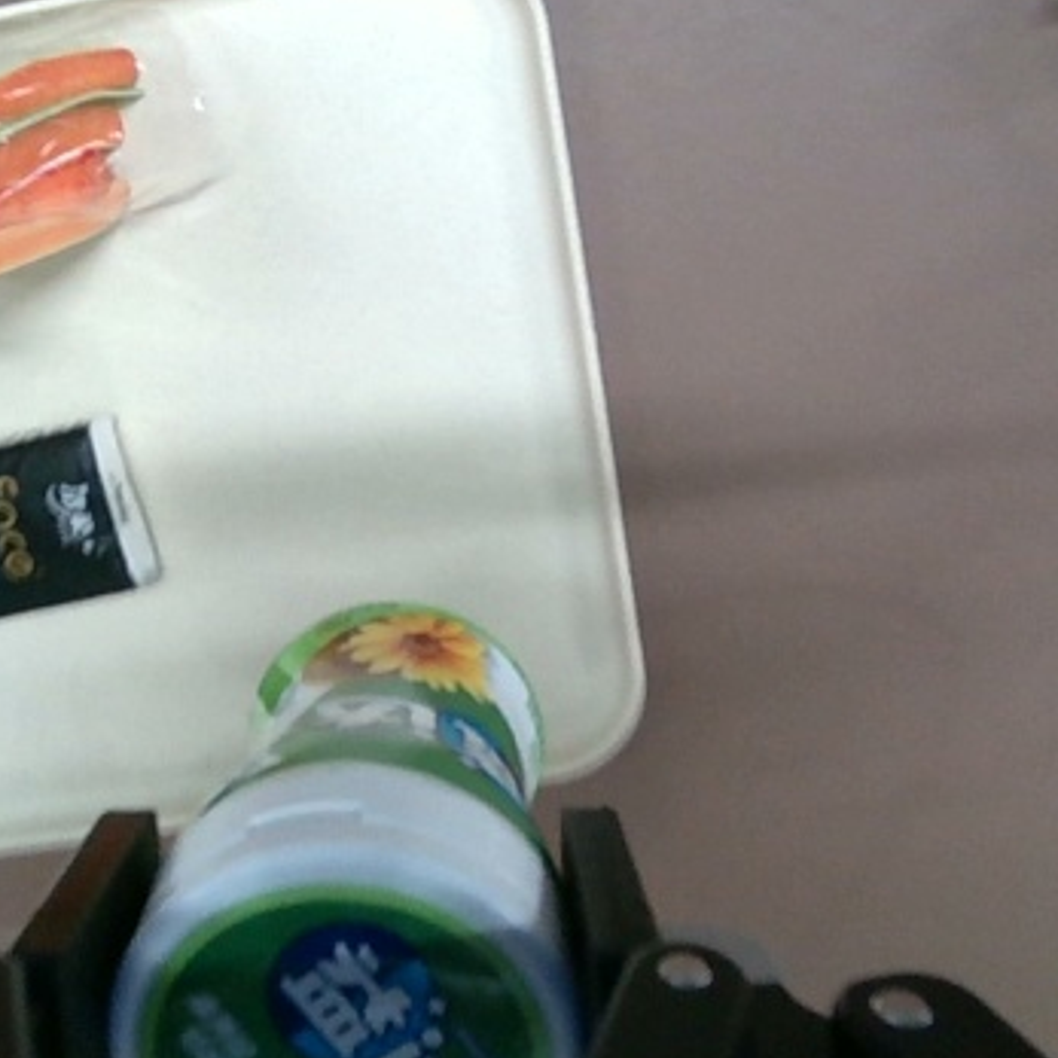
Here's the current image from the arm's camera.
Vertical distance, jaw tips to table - 229 mm.
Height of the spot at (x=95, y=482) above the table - 31 mm.
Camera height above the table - 367 mm.
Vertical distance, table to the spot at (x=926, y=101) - 0 mm.
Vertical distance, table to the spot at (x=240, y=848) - 252 mm.
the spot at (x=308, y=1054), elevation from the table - 258 mm.
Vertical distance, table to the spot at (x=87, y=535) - 31 mm.
